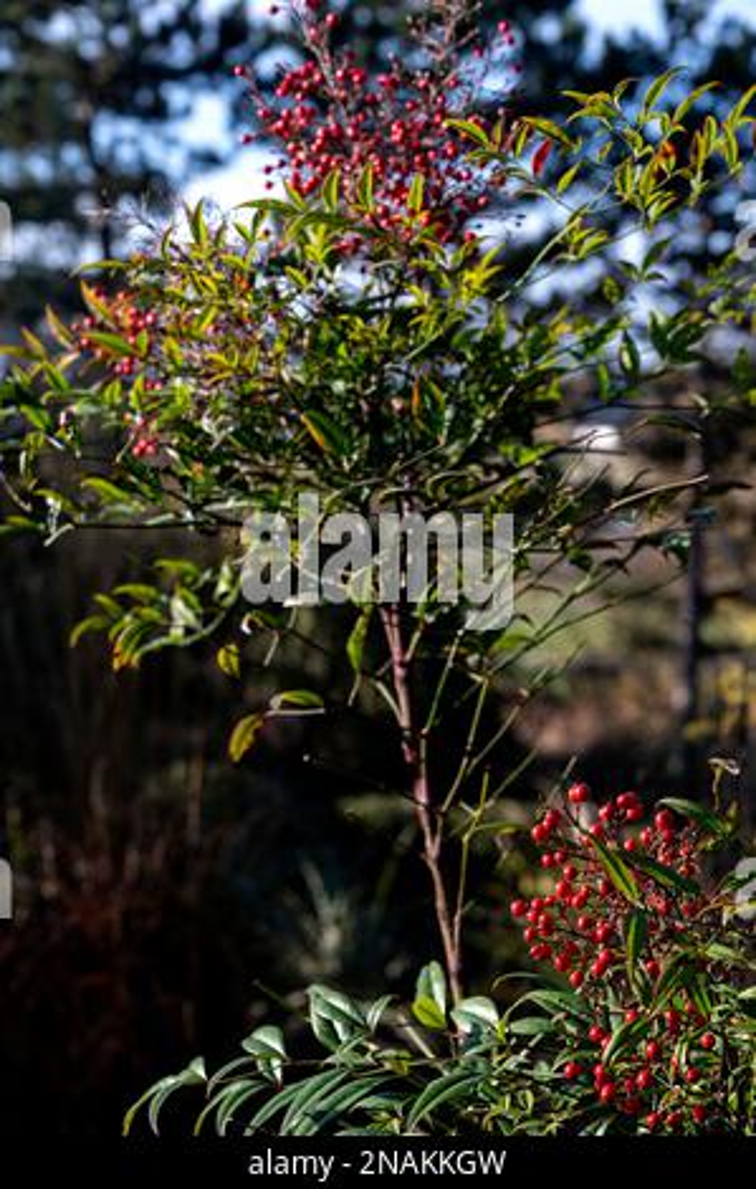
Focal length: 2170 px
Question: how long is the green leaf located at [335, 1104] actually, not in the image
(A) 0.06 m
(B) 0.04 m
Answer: A

